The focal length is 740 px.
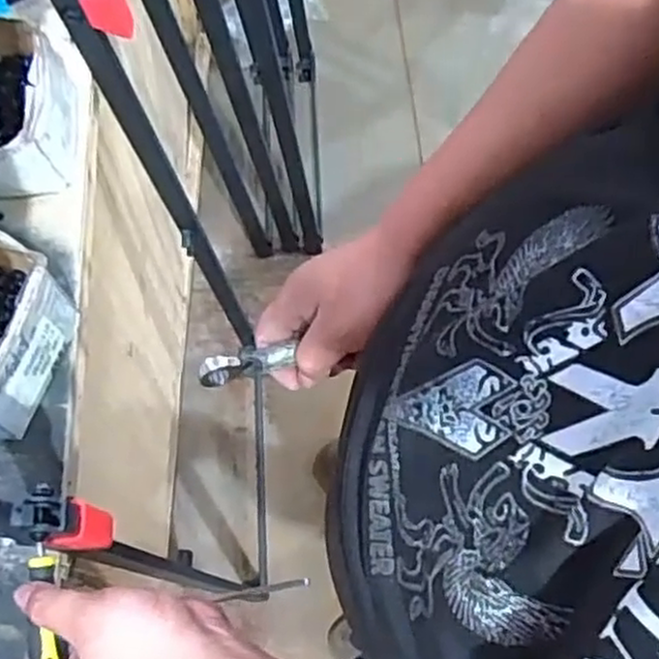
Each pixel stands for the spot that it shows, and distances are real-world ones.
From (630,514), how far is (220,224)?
1.495 meters

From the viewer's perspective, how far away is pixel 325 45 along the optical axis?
1895 mm

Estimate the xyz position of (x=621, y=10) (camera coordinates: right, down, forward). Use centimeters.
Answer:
(13.9, -15.1, 37.0)

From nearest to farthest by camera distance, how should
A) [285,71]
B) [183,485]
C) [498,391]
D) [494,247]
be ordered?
1. [498,391]
2. [494,247]
3. [183,485]
4. [285,71]

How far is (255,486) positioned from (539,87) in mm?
1085

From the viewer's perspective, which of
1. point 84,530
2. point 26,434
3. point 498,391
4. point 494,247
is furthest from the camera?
point 26,434

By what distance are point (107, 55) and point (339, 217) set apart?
913 millimetres

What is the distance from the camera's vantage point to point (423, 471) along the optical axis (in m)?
0.308

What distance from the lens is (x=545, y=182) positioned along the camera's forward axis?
12.44 inches

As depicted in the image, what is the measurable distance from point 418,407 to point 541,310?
77 millimetres

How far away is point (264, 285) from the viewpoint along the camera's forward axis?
62.04 inches

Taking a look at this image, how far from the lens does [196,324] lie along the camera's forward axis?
1545 millimetres

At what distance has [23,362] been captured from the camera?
2.006 ft

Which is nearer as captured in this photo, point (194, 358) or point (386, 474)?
point (386, 474)

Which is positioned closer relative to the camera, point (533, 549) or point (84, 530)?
point (533, 549)

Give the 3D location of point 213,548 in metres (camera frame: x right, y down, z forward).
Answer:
(-0.216, 0.408, 1.344)

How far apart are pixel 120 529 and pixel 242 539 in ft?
1.034

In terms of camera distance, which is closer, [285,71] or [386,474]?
[386,474]

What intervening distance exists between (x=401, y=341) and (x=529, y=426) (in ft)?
0.332

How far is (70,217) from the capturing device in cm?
73.5

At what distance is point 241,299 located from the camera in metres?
1.565

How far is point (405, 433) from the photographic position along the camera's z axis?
31.8 centimetres

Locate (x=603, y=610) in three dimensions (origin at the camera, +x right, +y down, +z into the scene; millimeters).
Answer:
(82, 84, 213)
